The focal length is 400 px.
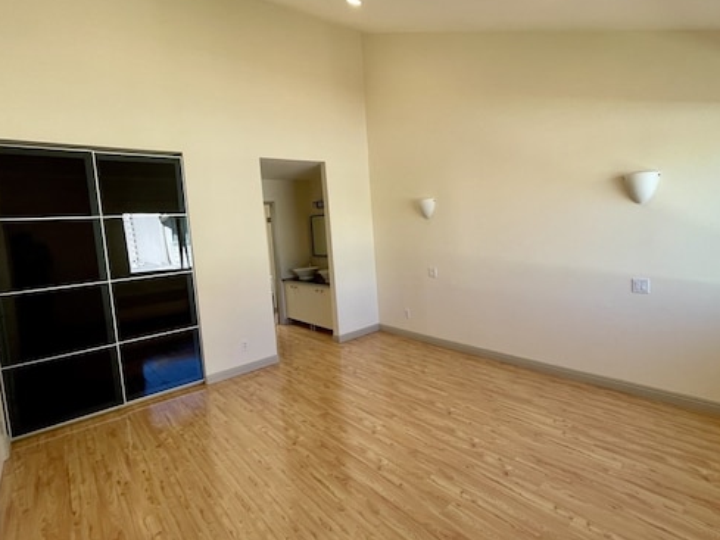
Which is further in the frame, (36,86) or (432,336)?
(432,336)

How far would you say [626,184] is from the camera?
3.12m

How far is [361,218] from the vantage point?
5.60 meters

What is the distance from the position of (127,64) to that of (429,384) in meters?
4.10

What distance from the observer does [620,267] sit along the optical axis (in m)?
3.31

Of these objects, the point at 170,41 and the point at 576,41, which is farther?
the point at 170,41

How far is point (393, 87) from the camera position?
5.00m

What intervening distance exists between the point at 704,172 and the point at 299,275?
210 inches

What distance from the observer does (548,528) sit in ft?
6.65

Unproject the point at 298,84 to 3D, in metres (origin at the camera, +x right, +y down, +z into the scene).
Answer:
(-0.73, -2.25, 4.83)

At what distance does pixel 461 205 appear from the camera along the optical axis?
4.47 meters

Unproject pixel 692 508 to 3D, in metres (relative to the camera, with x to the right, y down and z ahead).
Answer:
(1.82, 1.30, 2.06)

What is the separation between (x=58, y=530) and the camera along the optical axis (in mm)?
2416

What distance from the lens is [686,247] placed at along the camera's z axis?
291cm

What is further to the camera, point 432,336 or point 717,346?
point 432,336

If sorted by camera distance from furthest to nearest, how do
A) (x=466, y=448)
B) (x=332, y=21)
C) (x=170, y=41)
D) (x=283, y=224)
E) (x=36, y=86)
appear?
1. (x=283, y=224)
2. (x=332, y=21)
3. (x=170, y=41)
4. (x=36, y=86)
5. (x=466, y=448)

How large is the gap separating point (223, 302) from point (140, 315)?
0.76 metres

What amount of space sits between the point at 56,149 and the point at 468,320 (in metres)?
4.30

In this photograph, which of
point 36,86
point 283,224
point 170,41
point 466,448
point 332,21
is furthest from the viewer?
point 283,224

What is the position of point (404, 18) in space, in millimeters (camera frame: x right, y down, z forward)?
(462, -2571, 3959)

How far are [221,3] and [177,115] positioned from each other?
1.32 m

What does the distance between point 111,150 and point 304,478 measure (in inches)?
129

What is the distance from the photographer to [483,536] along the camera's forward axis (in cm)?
203
